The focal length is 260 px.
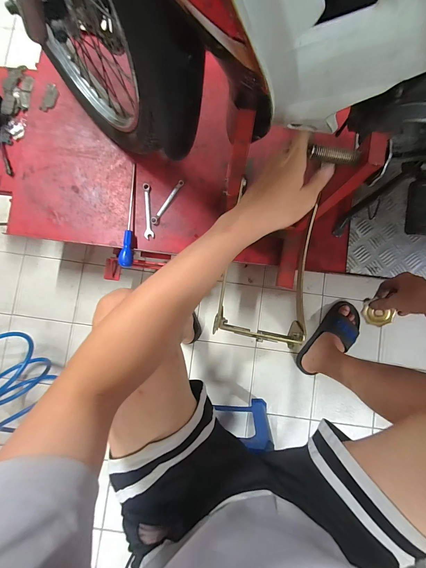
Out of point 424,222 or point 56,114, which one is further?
point 56,114

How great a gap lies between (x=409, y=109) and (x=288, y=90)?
0.578ft

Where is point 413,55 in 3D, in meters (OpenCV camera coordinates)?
(0.241, -0.275, 0.312)

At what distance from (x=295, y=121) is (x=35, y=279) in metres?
0.85

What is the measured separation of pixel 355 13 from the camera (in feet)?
0.93

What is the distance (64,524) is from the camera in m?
0.17

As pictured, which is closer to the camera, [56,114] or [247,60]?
[247,60]

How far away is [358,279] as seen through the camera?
32.34 inches

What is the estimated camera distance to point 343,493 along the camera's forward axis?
1.316ft

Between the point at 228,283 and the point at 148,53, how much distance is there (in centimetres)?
61.1

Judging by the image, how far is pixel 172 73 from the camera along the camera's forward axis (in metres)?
0.34

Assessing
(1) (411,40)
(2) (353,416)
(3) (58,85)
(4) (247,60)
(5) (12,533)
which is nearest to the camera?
(5) (12,533)

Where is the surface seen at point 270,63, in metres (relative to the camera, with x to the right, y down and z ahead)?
(0.082, -0.314, 0.370)

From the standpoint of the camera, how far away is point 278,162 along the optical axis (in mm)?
288

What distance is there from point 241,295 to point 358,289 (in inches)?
14.49

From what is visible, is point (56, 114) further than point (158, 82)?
Yes

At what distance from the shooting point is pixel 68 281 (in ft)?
2.76

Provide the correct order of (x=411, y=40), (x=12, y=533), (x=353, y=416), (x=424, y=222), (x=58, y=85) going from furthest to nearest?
1. (x=353, y=416)
2. (x=58, y=85)
3. (x=424, y=222)
4. (x=411, y=40)
5. (x=12, y=533)

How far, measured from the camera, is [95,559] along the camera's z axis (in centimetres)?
74.4

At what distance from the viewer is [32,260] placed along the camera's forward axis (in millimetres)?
840

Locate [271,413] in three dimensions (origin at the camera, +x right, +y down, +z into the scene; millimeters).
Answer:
(184, 409, 816)

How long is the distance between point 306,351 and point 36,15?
0.93m

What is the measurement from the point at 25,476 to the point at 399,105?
595mm
